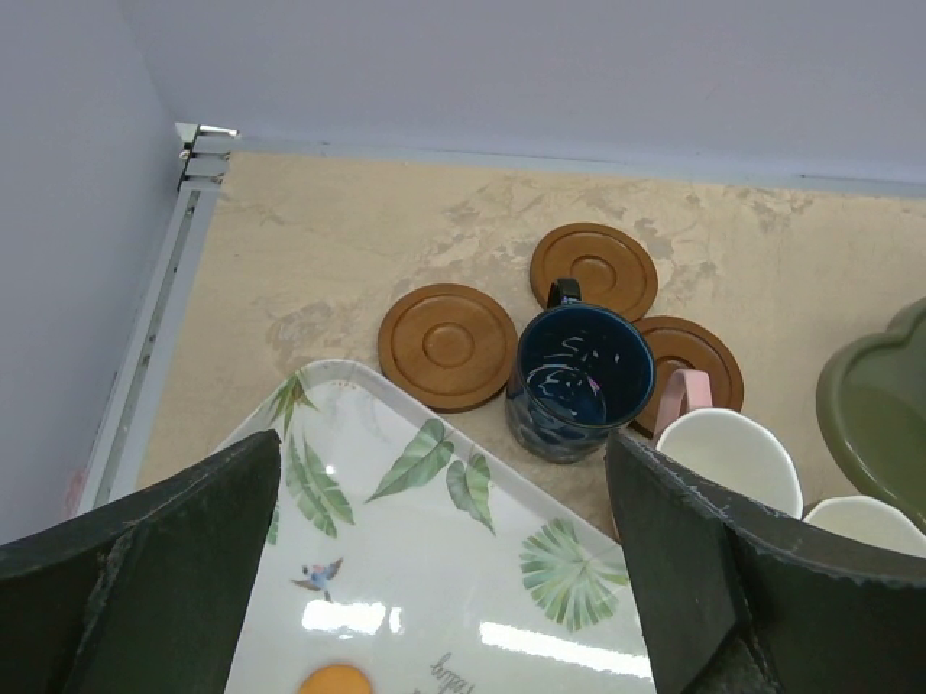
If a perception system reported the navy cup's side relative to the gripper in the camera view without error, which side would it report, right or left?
Right.
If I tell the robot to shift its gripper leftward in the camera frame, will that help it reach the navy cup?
No.
